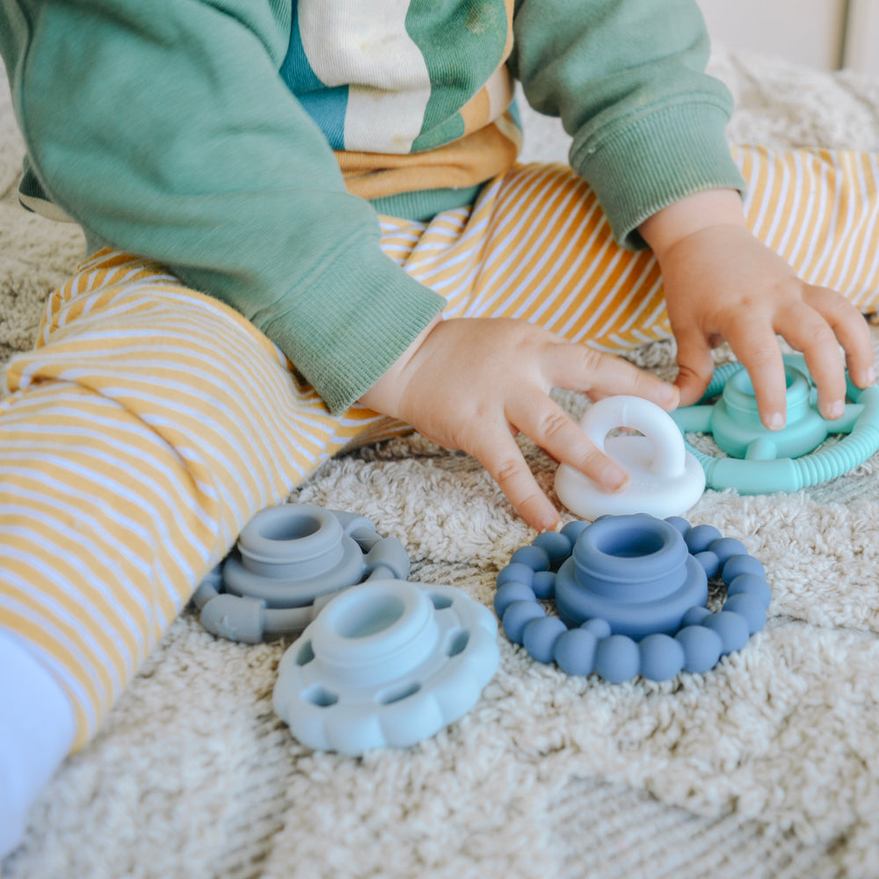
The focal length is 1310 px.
The surface at column 148, row 92 closer than 40 cm to the lens?
no
Distance of the light blue silicone ring at column 386, row 666 from camera < 95 cm?
yes
Which one is closer up, the ribbed sleeve cuff at column 352, row 323 or the teething toy at column 631, row 598? Use a full sentence.
Looking at the ribbed sleeve cuff at column 352, row 323 and the teething toy at column 631, row 598, what sits nearer the lens is the teething toy.
Tell me how far into the scene the surface at column 492, row 300 sits, measured from the camera. No need to be exact. Use a full sentence.
The surface at column 492, row 300 appears at a camera distance of 65 cm.
Need the closer of the surface at column 11, row 286 and the surface at column 622, row 490 to the camera. Use a full sentence.
Weighing the surface at column 11, row 286 against the surface at column 622, row 490 for camera distance, the nearer is the surface at column 622, row 490.
I'd like to know the distance between the teething toy at column 631, row 598 and the light blue silicone ring at column 386, row 666. No need to be exact. Use a full sentence.
Taking depth into account, the teething toy at column 631, row 598 and the light blue silicone ring at column 386, row 666 are 9 cm apart.
How much distance lies between the ribbed sleeve cuff at column 352, row 323 and the surface at column 622, row 490, point to point? No need to be exact. Use a full sentence.
distance from the ribbed sleeve cuff at column 352, row 323 to the surface at column 622, row 490 is roughly 13 cm
